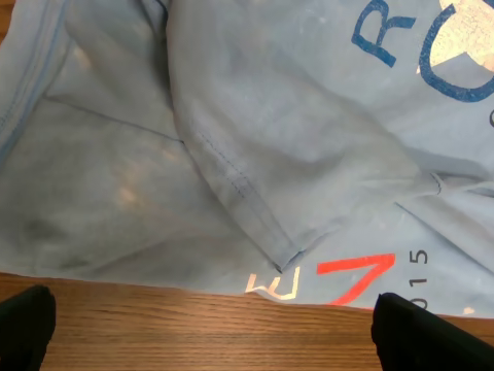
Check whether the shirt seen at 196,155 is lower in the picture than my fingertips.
no
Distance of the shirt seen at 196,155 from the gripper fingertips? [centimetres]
~10.7 cm
